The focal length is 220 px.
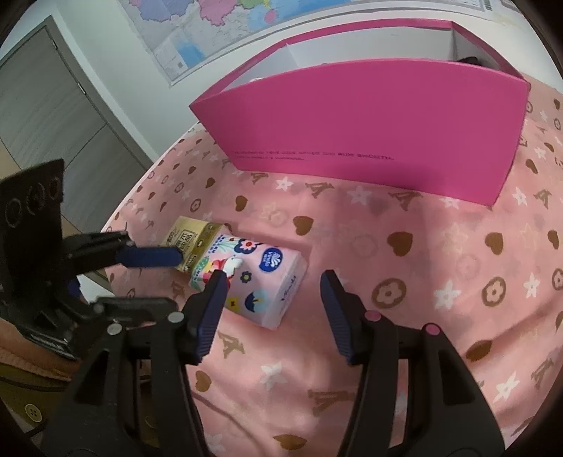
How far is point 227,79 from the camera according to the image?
22.9 centimetres

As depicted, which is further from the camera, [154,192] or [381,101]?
[154,192]

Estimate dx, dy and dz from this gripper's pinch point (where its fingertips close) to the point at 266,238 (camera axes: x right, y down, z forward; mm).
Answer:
(-7, -21, 54)

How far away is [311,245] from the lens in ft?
0.52

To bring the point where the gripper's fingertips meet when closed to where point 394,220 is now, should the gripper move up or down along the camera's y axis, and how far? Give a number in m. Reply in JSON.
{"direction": "up", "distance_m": 0.036}

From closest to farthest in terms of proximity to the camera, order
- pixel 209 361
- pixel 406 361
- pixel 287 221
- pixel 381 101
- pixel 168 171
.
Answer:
1. pixel 406 361
2. pixel 381 101
3. pixel 209 361
4. pixel 287 221
5. pixel 168 171

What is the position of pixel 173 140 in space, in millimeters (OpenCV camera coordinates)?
(-529, -425, 1009)

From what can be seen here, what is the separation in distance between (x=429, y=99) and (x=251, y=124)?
147 millimetres

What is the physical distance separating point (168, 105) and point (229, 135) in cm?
77.5

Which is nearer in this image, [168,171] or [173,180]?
[173,180]

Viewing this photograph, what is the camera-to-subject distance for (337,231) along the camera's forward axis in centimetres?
15.7

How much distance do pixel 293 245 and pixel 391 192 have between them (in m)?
0.09

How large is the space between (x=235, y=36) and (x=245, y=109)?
15.52 inches

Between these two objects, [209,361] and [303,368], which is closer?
[303,368]

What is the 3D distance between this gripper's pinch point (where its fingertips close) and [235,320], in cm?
4.7

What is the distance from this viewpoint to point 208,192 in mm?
270

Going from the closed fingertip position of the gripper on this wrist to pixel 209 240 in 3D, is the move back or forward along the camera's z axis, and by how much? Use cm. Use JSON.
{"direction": "forward", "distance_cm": 4.2}

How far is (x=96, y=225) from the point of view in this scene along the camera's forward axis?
3.532 ft

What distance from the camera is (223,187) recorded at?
0.26 metres

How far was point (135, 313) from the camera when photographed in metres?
0.10

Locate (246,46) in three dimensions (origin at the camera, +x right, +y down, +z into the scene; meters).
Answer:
(-0.063, -0.408, 0.382)

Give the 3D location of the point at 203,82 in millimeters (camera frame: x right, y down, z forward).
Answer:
(-215, -431, 548)

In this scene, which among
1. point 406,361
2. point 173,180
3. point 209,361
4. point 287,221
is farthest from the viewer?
point 173,180

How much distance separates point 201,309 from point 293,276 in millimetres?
67

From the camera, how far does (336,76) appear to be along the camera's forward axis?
0.10 m

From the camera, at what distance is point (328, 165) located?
18.1 cm

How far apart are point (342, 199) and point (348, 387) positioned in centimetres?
14.0
